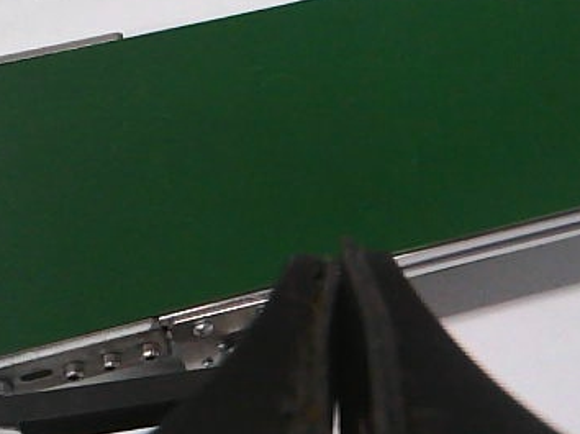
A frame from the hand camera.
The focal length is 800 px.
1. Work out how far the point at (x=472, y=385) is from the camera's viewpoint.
Maybe 8.1 cm.
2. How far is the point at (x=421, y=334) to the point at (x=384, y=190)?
It comes to 24.3 cm.
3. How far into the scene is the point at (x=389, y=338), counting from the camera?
Looks like 9.1 cm.
